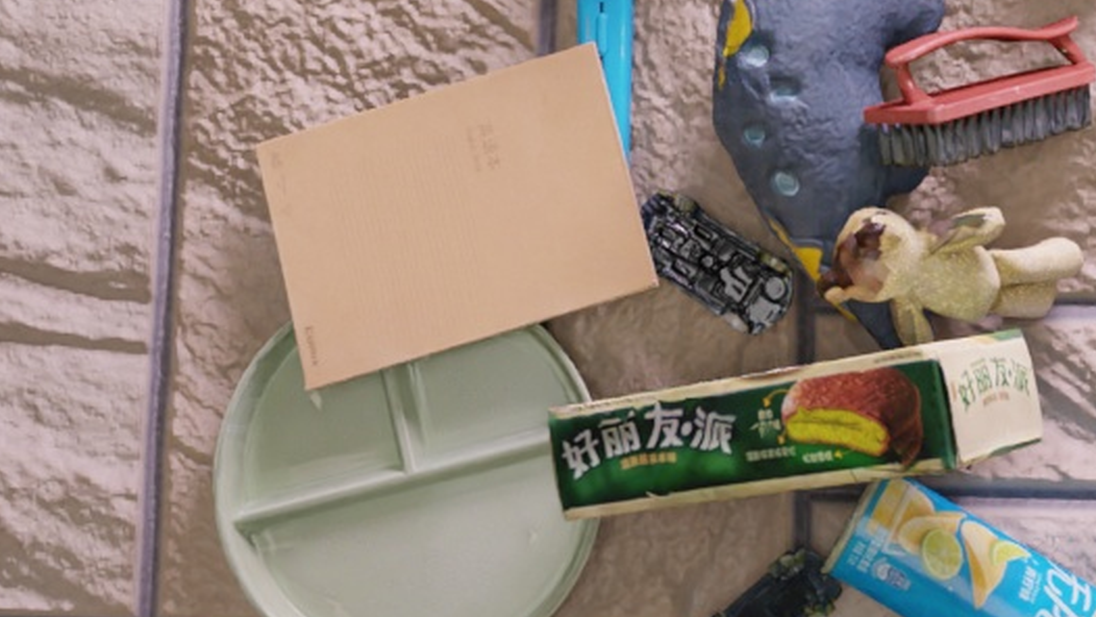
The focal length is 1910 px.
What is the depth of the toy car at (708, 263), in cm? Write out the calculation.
Endpoints: (640, 209), (789, 308)
True size ≈ 10.3 cm
Apparent size = √((789 − 640)² + (308 − 209)²) = 179 px
Distance from the camera = focal length × true size ÷ apparent size = 1910 × 10.3 ÷ 179 = 109.9 cm
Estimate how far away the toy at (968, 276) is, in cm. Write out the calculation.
Endpoints: (824, 273), (1079, 273)
True size ≈ 13.9 cm
Apparent size = 1079 − 824 = 255 px
Distance from the camera = focal length × true size ÷ apparent size = 1910 × 13.9 ÷ 255 = 104.1 cm
